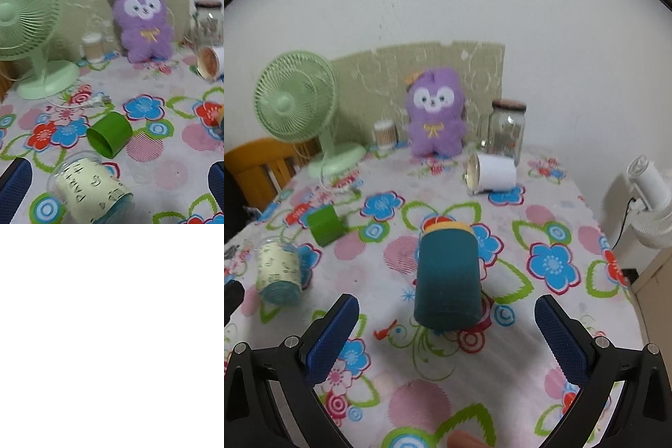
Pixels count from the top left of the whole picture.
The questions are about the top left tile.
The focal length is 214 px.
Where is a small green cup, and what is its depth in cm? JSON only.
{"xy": [110, 134], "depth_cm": 27.5}
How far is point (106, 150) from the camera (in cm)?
30.0
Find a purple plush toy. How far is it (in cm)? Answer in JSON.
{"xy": [144, 20], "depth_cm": 48.7}
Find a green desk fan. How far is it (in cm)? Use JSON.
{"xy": [13, 20], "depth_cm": 32.7}
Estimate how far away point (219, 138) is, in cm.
28.8
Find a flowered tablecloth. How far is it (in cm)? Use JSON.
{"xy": [151, 169], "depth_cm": 26.8}
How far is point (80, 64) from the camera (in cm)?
58.8
